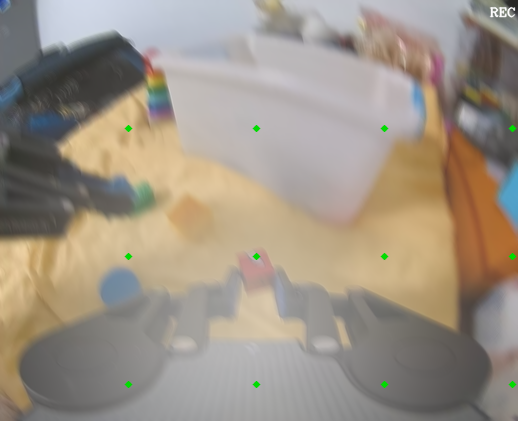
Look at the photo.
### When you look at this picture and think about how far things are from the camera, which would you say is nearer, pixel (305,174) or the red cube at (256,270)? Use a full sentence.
Between pixel (305,174) and the red cube at (256,270), the one closer to the camera is the red cube at (256,270).

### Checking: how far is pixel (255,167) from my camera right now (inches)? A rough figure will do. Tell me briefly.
The distance between the lens and pixel (255,167) is 10 in.

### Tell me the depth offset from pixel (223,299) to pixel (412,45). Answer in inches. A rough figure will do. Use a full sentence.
The additional distance from the camera to pixel (412,45), beyond pixel (223,299), is 10 in.

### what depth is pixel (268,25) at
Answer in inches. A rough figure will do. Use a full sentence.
From the viewpoint of this photo, pixel (268,25) is 19 in away.

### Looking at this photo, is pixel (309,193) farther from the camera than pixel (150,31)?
Nope.

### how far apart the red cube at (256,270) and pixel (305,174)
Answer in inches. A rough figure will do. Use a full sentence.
The real-world distance between the red cube at (256,270) and pixel (305,174) is approximately 5 in.

